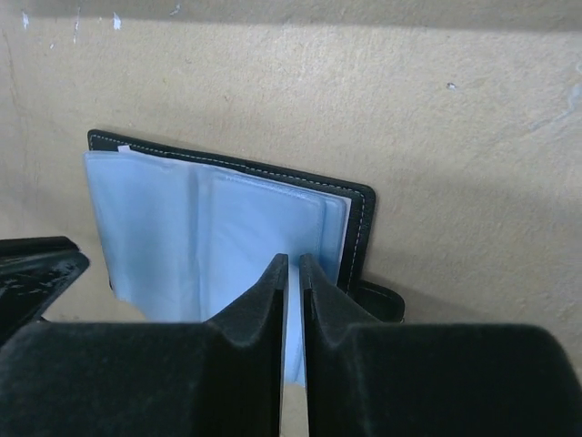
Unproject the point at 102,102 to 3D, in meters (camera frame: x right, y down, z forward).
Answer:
(-0.103, -0.064, 0.187)

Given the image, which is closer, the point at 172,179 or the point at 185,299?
the point at 172,179

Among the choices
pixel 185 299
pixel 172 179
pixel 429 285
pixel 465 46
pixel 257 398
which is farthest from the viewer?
pixel 185 299

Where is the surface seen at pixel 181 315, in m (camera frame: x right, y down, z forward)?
(-0.064, 0.051, 0.196)

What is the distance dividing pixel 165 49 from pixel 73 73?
0.068 m

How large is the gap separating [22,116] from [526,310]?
0.948ft

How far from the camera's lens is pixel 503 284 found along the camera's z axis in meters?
0.126

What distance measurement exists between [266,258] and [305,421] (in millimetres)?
101

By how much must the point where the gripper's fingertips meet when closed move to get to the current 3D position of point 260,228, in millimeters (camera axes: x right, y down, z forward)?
(-15, -14, 6)

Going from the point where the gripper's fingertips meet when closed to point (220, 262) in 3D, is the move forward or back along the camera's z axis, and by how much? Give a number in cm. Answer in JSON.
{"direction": "forward", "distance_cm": 2.3}

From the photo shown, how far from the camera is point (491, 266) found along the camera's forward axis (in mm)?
126

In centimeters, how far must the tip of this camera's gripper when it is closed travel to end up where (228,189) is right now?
4.3

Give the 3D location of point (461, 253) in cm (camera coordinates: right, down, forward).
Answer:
(6.0, 1.1, 13.0)

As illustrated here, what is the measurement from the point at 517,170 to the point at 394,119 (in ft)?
0.142

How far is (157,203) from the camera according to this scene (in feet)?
0.576

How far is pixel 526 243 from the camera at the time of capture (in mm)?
119

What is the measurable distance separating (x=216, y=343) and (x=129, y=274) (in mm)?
187

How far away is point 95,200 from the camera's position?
19.5cm

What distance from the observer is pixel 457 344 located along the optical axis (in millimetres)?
33

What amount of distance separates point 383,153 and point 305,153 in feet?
0.104

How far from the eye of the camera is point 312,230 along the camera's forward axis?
145 millimetres

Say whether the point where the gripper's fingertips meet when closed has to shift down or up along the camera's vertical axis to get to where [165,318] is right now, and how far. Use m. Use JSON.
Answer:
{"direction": "down", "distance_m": 0.038}

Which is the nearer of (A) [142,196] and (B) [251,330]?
(B) [251,330]

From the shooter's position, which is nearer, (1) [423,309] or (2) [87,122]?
(1) [423,309]

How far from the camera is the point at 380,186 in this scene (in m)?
0.135

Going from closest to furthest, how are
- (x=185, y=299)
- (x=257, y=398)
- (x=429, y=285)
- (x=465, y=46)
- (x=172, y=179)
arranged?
(x=257, y=398), (x=465, y=46), (x=429, y=285), (x=172, y=179), (x=185, y=299)

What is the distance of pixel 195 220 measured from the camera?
0.171 metres
